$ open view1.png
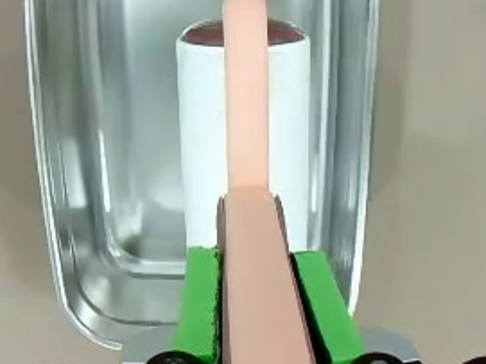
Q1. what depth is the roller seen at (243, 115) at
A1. 166 mm.

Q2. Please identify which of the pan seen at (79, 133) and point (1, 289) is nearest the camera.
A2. The pan seen at (79, 133).

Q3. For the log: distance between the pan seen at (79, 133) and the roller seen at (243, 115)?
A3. 140 mm.

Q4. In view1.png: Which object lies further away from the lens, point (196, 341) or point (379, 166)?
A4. Point (379, 166).

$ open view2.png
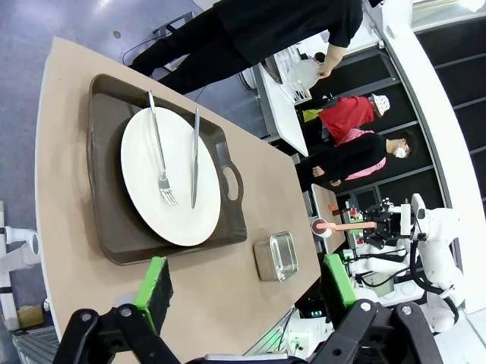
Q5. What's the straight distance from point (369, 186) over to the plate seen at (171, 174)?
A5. 4307 mm.

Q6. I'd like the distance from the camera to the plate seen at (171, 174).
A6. 479 mm.

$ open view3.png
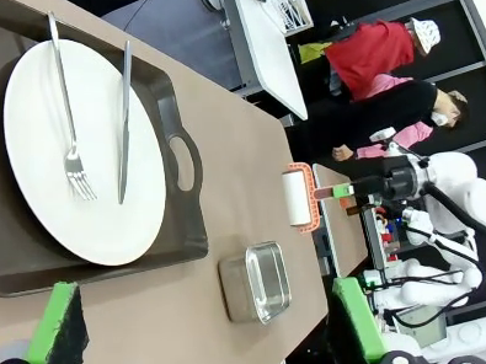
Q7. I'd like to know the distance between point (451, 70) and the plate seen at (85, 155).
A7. 4355 mm.

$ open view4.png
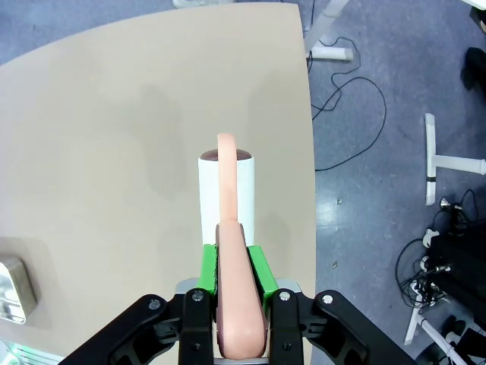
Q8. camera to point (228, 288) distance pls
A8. 112 mm.

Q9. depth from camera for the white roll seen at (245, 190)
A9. 191 mm.

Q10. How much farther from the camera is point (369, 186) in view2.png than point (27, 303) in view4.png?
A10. 3824 mm.

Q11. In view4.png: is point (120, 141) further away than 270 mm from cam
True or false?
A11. True.

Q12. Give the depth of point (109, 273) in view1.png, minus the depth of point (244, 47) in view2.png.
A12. -783 mm.

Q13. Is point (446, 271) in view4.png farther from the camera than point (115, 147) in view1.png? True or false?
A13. True.

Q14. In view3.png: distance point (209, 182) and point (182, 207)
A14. 131 mm.

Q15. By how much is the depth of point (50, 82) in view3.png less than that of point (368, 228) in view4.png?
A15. 873 mm.

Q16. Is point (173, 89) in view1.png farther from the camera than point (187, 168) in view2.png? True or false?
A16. False.

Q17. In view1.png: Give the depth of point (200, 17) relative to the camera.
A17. 278 mm.

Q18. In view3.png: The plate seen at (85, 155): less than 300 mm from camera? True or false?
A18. False.

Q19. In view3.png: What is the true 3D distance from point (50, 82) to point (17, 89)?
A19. 56 mm.

